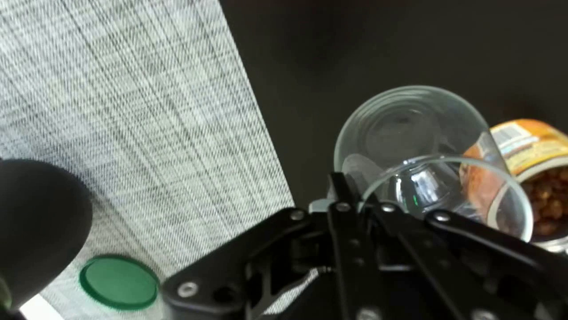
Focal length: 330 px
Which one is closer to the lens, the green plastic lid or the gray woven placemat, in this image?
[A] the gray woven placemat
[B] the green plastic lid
[A]
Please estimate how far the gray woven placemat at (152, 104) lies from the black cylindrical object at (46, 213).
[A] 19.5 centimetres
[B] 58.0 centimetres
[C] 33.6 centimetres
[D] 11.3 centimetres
[D]
